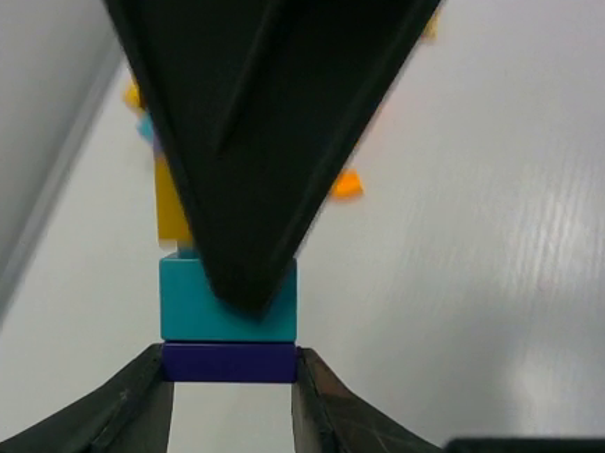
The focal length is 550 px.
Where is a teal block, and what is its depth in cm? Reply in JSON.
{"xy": [194, 315], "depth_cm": 12.5}
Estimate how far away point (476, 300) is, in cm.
33.3
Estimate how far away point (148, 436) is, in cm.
11.5
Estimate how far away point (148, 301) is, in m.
0.45
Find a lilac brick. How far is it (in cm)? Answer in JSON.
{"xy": [190, 361], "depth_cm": 12.8}
